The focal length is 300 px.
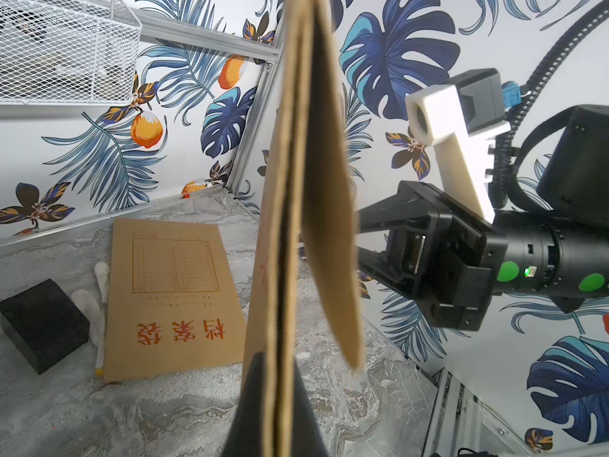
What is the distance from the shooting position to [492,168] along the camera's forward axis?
0.218m

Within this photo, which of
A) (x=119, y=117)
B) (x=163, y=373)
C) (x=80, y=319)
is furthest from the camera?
(x=119, y=117)

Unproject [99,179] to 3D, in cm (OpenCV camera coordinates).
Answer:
(-42.2, -9.5, 57.2)

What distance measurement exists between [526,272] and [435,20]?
55.6 centimetres

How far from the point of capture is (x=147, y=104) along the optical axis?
22.20 inches

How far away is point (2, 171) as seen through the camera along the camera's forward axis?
0.424 m

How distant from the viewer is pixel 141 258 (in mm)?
576

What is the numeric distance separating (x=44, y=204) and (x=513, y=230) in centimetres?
69.1

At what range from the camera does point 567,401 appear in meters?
0.652

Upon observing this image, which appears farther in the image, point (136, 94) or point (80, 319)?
point (136, 94)

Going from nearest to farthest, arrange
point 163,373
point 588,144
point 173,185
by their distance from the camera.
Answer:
1. point 588,144
2. point 163,373
3. point 173,185

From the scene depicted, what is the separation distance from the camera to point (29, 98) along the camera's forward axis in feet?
0.964

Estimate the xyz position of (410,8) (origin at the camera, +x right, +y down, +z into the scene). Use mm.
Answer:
(213, -419, 596)

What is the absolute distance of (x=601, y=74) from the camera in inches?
19.36

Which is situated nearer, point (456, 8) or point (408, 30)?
point (456, 8)

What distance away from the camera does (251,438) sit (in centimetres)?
6.5

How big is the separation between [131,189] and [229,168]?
0.344 meters

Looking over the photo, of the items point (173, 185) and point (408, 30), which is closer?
point (408, 30)

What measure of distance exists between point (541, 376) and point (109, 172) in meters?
0.951

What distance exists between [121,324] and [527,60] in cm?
79.9

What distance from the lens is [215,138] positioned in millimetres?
795

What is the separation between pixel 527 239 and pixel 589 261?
0.046 meters

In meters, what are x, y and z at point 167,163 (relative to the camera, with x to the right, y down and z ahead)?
(-0.341, -0.153, 0.701)
